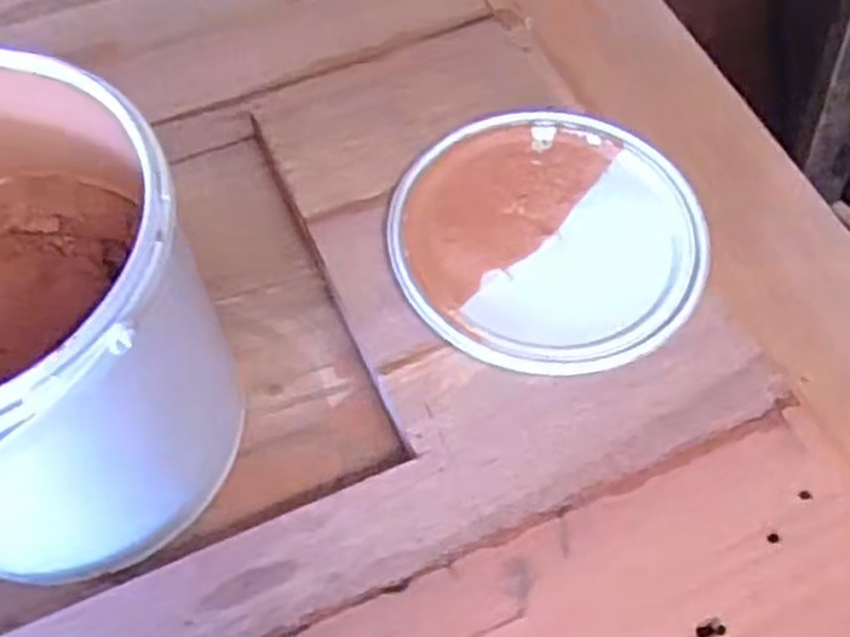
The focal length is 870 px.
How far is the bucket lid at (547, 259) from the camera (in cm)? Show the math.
Opposite edges: (386, 243), (710, 243)
Physical size ~ 18.6 cm
Size in pixels = 710 - 386 = 324 px
Distance = focal length * physical size / size in pixels = 870 * 18.6 / 324 = 49.9 cm
